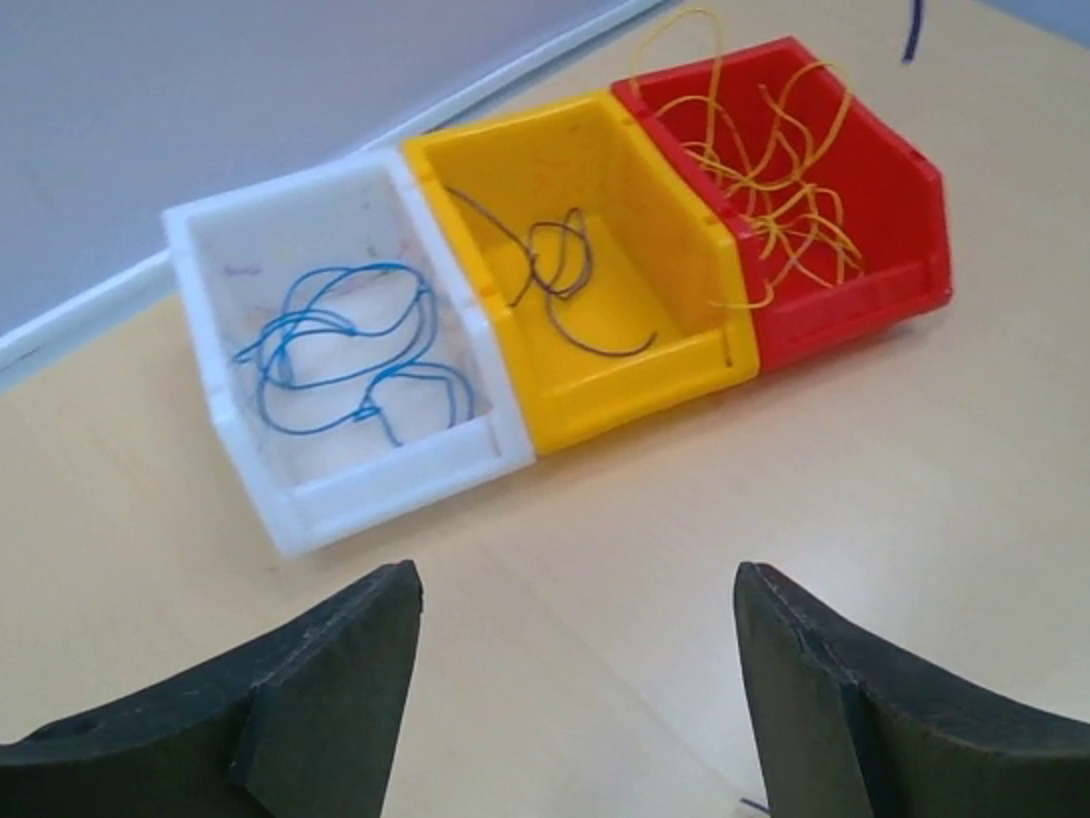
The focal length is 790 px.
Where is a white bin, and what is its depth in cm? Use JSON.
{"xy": [243, 245], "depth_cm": 39.9}
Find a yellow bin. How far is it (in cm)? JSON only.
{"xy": [665, 259], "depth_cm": 41.7}
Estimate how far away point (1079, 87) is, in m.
0.560
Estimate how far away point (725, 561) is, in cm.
36.8
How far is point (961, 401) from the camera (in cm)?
41.5
